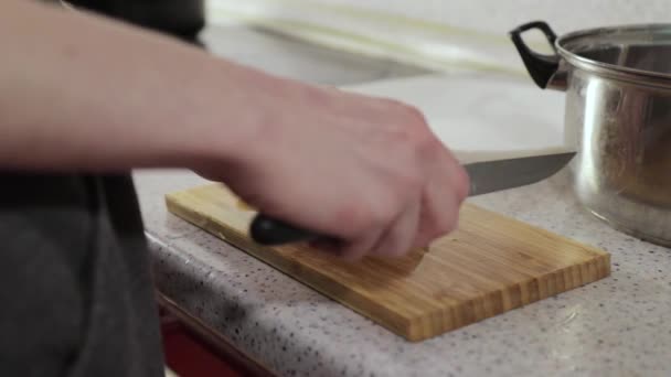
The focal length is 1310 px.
Depth to the kitchen knife, please.
898 mm.
distance camera the spot at <278, 265>
886 mm.
Is the gap between the camera and the wooden cutting board smaller than 480 mm? Reply YES or NO.
NO.
How far is it from the kitchen knife at <479, 185> over to the spot at <278, 265>?
148 mm.
Could you estimate how far the stainless steel pot is from the camera?
890 mm.
How far does the spot at <155, 49> lie from the point of view of this shot?
671 mm.
How far is the spot at <375, 116> from where the picture was taken?
749 mm.
